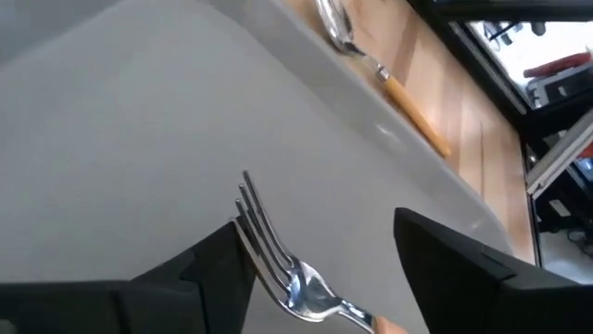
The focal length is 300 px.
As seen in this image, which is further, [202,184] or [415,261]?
[202,184]

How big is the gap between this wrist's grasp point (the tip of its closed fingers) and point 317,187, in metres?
0.064

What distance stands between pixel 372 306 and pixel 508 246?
15.3 centimetres

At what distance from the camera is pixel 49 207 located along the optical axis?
0.329 ft

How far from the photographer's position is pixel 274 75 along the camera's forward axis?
184mm

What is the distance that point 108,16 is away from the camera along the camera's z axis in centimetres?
13.5

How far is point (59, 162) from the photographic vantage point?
4.17 inches

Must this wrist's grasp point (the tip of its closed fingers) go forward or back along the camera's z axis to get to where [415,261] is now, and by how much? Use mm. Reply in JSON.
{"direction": "back", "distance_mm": 20}

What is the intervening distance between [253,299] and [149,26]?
13.8 centimetres

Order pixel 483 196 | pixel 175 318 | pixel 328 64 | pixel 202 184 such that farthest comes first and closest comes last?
pixel 483 196 → pixel 328 64 → pixel 202 184 → pixel 175 318

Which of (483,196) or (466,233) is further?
(483,196)

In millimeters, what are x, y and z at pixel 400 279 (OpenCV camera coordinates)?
(63, 68, 187)

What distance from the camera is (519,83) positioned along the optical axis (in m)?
0.439

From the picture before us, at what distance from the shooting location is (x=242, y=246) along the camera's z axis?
81 millimetres

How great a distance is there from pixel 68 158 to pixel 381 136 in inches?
7.19

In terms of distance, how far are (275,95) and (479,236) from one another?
0.685 feet

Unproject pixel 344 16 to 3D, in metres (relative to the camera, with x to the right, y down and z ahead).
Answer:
(0.037, -0.128, 0.248)

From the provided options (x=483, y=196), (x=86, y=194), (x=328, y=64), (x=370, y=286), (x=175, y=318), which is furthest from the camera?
(x=483, y=196)

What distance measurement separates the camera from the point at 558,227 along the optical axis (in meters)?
0.522

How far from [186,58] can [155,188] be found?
71mm

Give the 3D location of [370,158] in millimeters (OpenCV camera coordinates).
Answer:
(50, -9, 212)

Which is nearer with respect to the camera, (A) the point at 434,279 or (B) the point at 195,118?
(A) the point at 434,279

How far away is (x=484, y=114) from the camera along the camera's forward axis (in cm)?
38.6

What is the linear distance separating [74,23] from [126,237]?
92 millimetres

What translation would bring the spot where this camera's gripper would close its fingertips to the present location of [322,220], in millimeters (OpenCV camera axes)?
(3, 9, 57)

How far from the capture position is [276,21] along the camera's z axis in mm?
181

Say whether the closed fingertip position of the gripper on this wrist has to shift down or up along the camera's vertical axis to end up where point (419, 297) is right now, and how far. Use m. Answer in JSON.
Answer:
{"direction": "down", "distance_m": 0.019}
